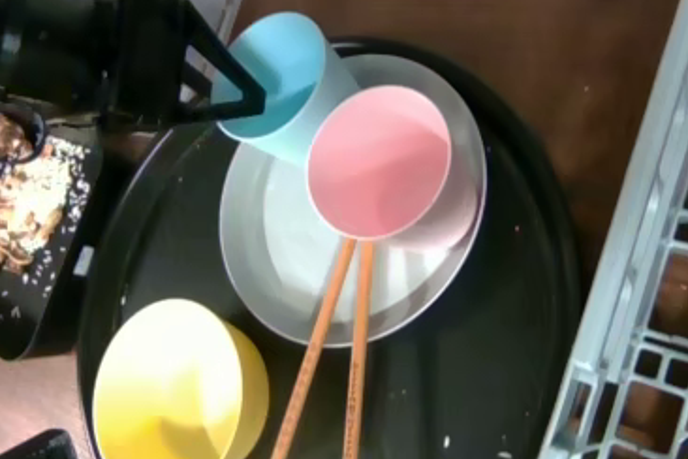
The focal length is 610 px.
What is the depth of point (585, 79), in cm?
35.2
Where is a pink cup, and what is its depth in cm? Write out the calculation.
Position in the image: (391, 185)
Endpoints: (391, 87), (391, 243)
Span in the image = 243 - 87 = 156 px
Real span: about 7.8 cm
Distance from the camera = focal length * real span / span in the image = 610 * 7.8 / 156 = 30.5 cm
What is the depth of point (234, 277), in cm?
40.5
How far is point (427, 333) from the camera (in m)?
0.355
